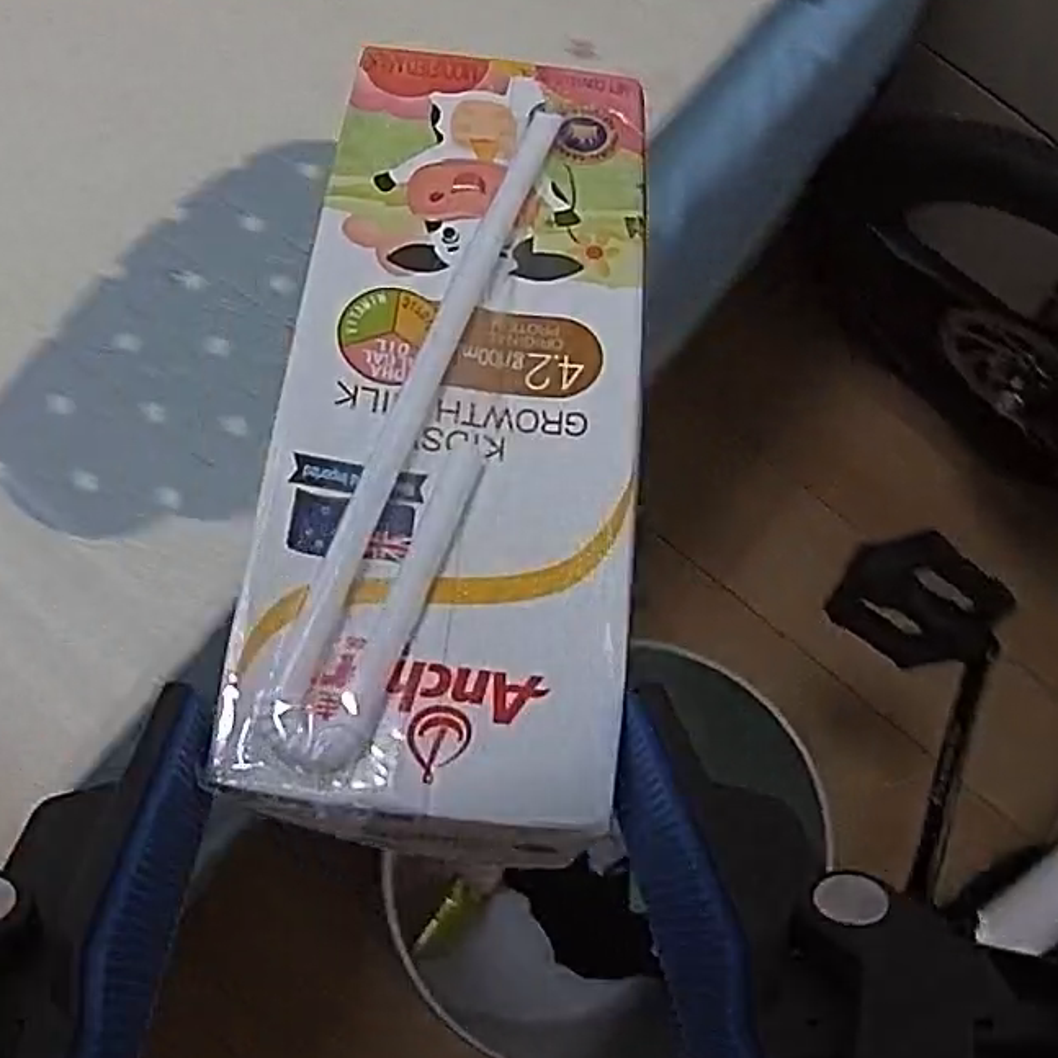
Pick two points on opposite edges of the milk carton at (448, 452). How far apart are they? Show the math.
Physical size ≈ 4.7 cm
Edges: (271, 432), (637, 475)
Apparent size = √((637 − 271)² + (475 − 432)²) = 369 px
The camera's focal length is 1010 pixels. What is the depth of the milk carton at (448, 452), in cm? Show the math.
Depth = focal length × physical size ÷ apparent size = 1010 × 4.7 ÷ 369 = 12.9 cm
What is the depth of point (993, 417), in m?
0.737
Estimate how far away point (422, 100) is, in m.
0.150
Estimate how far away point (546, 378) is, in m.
0.133
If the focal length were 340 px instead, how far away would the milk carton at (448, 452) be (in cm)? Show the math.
Depth = focal length × physical size ÷ apparent size = 340 × 4.7 ÷ 369 = 4.3 cm
